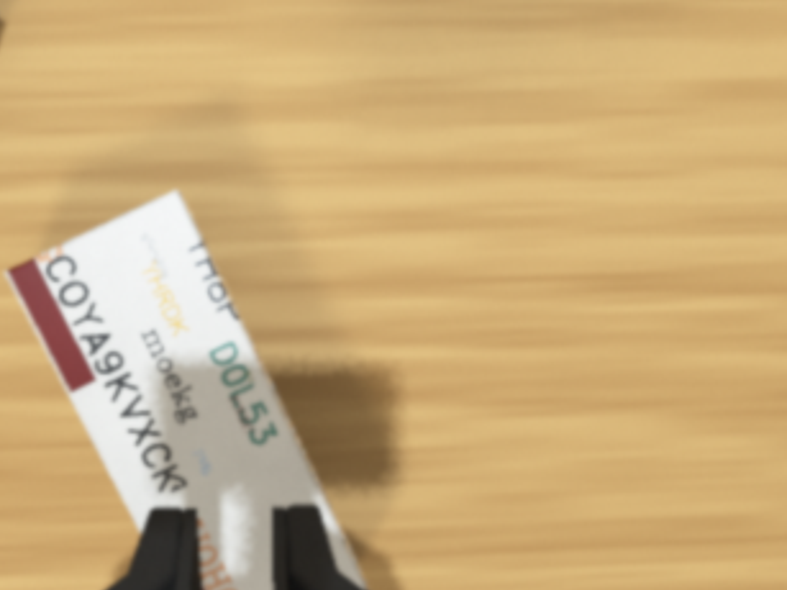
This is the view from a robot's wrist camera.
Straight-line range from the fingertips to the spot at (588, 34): 174 mm.
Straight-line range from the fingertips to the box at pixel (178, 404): 72 mm.
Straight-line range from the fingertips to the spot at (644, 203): 163 mm.
